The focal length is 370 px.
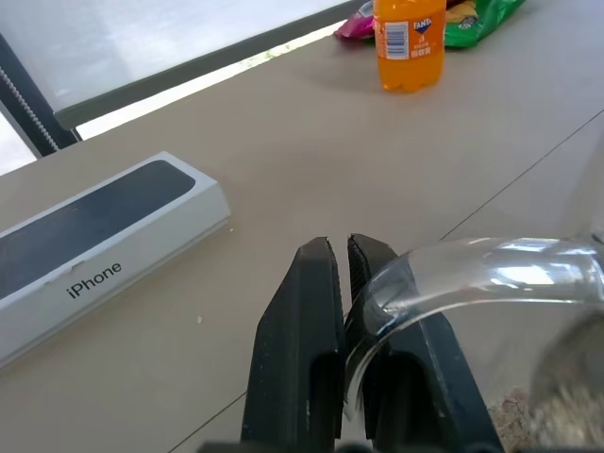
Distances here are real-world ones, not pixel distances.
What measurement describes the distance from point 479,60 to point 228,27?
41.6 centimetres

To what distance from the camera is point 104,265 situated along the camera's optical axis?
0.654ft

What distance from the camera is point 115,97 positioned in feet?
1.821

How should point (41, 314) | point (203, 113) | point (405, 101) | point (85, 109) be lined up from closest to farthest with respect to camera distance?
point (41, 314)
point (405, 101)
point (203, 113)
point (85, 109)

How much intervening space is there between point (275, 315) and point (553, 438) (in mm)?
102

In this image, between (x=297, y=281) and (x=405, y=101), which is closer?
(x=297, y=281)

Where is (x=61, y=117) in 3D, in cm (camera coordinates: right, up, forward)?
(-34.2, 16.1, 52.3)

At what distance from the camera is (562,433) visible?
0.112 m

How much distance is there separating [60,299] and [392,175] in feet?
0.681

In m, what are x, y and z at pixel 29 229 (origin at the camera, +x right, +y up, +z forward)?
(-0.173, 0.000, 0.233)

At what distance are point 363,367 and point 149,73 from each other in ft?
2.045

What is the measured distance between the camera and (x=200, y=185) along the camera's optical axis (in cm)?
23.3

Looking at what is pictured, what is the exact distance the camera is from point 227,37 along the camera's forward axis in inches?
24.18

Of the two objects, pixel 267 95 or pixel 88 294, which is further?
pixel 267 95

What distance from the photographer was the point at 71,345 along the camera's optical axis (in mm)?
192

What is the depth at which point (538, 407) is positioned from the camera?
0.119 m

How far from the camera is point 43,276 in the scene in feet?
0.621

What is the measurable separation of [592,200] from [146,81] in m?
0.586

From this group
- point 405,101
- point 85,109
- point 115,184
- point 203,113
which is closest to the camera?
point 115,184

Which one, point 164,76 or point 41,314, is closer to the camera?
point 41,314

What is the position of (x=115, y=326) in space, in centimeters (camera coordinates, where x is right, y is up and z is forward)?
(-9.9, -5.1, 19.6)

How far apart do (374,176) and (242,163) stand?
0.113 meters

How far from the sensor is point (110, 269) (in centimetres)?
20.1
